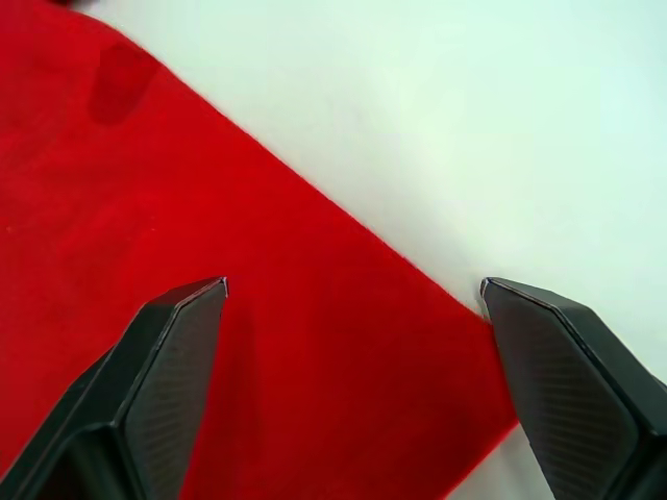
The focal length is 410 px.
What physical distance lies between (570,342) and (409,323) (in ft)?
0.126

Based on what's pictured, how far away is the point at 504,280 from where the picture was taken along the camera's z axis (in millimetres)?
93

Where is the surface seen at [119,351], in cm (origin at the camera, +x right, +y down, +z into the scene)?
(-3.4, 1.7, 6.4)

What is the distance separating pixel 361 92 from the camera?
136mm

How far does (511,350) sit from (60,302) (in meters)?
0.134

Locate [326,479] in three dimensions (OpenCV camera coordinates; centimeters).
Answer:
(-0.1, 4.9, 8.6)

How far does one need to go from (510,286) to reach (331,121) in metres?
0.079

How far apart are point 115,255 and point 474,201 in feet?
0.371

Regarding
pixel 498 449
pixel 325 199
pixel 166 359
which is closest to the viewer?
pixel 166 359

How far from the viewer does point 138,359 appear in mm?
62

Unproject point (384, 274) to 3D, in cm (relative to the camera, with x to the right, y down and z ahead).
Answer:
(1.4, 0.7, 11.0)

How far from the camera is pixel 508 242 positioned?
0.356ft

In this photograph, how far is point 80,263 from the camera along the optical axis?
0.134 metres

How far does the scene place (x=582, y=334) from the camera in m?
0.067

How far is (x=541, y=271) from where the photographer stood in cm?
10.5

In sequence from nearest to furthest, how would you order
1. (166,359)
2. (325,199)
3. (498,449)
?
1. (166,359)
2. (498,449)
3. (325,199)

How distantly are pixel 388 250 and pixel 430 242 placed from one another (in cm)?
1.2

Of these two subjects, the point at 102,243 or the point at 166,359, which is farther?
the point at 102,243

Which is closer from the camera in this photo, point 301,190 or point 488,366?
point 488,366

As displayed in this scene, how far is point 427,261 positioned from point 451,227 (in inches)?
0.46

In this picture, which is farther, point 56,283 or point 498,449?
point 56,283

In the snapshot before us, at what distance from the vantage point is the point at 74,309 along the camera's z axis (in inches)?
5.06

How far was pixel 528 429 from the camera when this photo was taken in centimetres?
7.8
